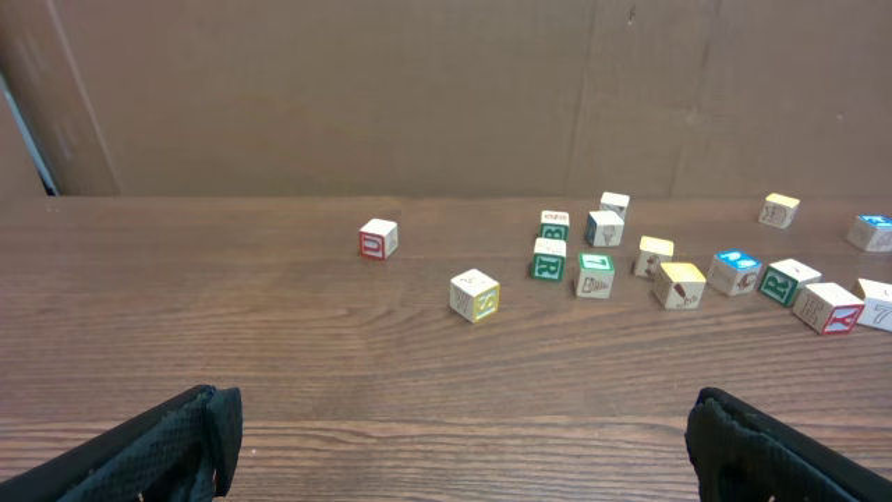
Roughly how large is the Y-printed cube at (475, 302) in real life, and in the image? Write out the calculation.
Physical size ≈ 4.6 cm
Endpoints: (475, 269), (475, 322)
Size in the image = 322 - 269 = 53 px
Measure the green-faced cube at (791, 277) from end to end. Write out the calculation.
Physical size ≈ 4.1 cm
Endpoints: (778, 302), (799, 263)
Size in the image = √((799 - 778)² + (302 - 263)²) = 44 px
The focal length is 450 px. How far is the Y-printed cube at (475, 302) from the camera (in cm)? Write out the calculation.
Depth = focal length · physical size / size in the image = 450 · 4.6 / 53 = 39.1 cm
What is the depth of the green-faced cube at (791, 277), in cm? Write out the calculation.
Depth = focal length · physical size / size in the image = 450 · 4.1 / 44 = 41.9 cm
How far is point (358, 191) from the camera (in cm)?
65.0
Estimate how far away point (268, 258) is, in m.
0.479
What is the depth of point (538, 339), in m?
0.371
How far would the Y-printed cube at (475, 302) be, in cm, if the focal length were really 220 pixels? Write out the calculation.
Depth = focal length · physical size / size in the image = 220 · 4.6 / 53 = 19.1 cm
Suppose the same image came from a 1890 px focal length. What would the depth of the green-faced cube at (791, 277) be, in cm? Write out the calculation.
Depth = focal length · physical size / size in the image = 1890 · 4.1 / 44 = 176.1 cm
